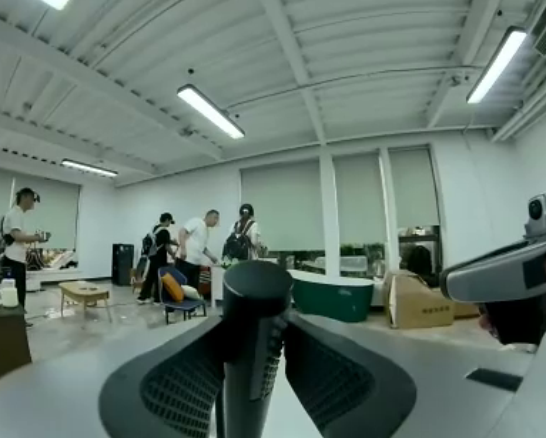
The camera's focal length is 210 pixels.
From where the picture was taken, the spot at pixel column 127, row 290 is about 3.78 m away.
The spot at pixel column 87, row 134 appears at a camera distance of 2.67 m.
Seen from the camera, the spot at pixel column 432, row 267 lies at a depth of 2.99 m.
As far as I can tell, the spot at pixel column 314, row 184 is 3.66 m from the camera.
The straight-line distance between the spot at pixel column 127, row 290 and the spot at pixel column 57, row 271 is 1.71 m.
The spot at pixel column 57, row 271 and the spot at pixel column 442, row 308 differ in depth, and the closer of them is the spot at pixel column 442, row 308.
